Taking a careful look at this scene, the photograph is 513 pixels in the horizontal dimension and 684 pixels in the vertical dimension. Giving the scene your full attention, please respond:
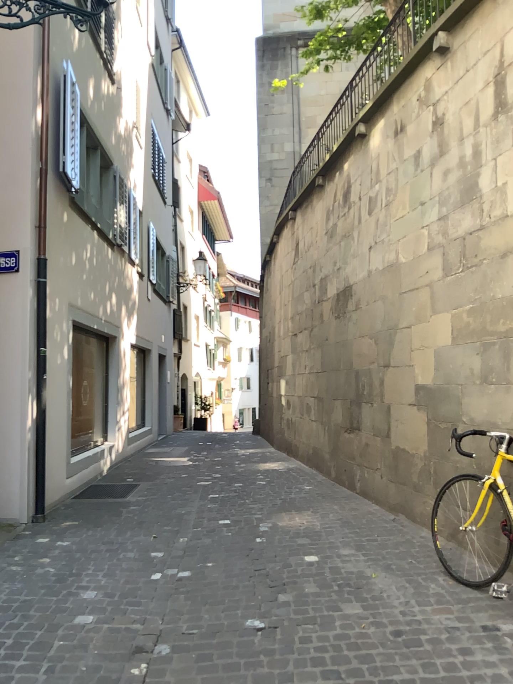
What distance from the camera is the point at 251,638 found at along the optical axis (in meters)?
2.91

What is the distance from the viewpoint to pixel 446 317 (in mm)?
4430

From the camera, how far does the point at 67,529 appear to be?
4875 millimetres

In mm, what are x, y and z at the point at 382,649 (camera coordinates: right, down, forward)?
(598, 1486, 2734)

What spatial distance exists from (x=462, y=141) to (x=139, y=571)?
3.93 meters

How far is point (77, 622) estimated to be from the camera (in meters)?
3.12

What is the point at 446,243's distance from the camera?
177 inches

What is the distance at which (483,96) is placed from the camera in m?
4.06

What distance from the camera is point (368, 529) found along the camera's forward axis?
4680mm

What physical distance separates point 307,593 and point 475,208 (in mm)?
2862

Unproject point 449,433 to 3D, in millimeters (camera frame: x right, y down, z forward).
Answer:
(1472, 714, 4379)

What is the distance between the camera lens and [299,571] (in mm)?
3811

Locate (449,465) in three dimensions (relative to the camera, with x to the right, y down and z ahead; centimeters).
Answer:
(147, 96, 436)

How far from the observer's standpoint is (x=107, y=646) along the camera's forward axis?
9.39 feet

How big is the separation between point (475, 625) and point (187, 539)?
2385 mm
